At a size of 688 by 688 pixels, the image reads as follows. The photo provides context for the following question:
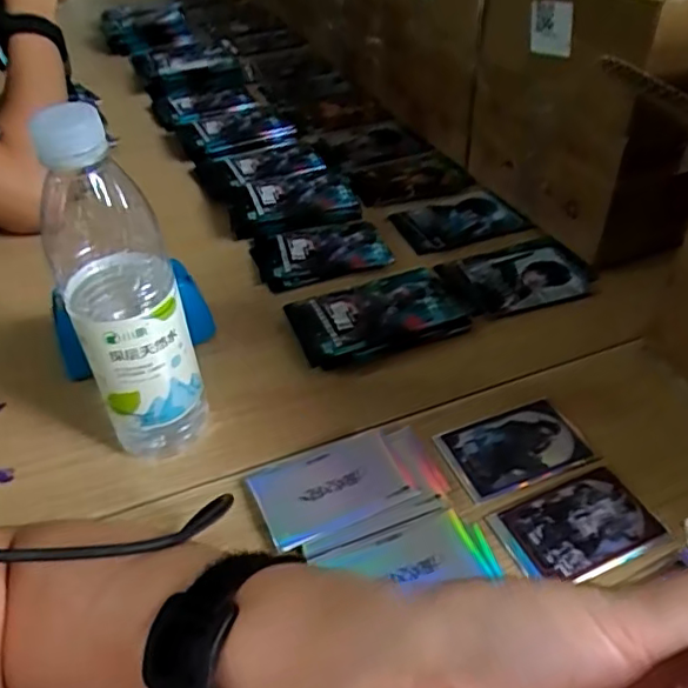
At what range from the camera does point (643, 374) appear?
0.501 m

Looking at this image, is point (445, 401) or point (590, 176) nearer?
point (445, 401)

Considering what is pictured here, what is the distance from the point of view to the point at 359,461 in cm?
44.3

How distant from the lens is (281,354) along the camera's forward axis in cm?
52.5

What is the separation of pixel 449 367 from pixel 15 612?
13.11 inches

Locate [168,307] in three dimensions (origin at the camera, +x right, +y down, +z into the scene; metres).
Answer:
(-0.099, -0.021, 0.384)

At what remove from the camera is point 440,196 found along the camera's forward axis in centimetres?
70.4

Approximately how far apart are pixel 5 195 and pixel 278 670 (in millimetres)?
569

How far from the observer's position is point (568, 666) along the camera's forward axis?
0.609 ft

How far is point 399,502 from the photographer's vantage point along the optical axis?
418 millimetres

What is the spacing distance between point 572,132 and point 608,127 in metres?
0.036

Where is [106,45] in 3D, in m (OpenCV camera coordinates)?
(-0.422, -0.531, 1.206)

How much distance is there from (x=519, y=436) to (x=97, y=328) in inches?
10.98

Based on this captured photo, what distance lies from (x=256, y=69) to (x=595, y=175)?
0.663m

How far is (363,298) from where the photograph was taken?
0.549 meters

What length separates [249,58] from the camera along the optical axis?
1.046 m

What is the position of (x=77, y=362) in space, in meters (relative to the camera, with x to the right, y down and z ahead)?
(-0.201, 0.014, 0.511)

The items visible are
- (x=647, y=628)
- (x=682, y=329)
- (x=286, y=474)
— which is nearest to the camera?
(x=647, y=628)

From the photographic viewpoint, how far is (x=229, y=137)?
2.573 feet

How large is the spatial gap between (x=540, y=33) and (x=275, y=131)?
324 mm

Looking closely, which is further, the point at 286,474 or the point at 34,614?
the point at 286,474

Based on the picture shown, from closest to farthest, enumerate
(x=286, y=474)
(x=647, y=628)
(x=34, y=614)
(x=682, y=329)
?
1. (x=647, y=628)
2. (x=34, y=614)
3. (x=286, y=474)
4. (x=682, y=329)
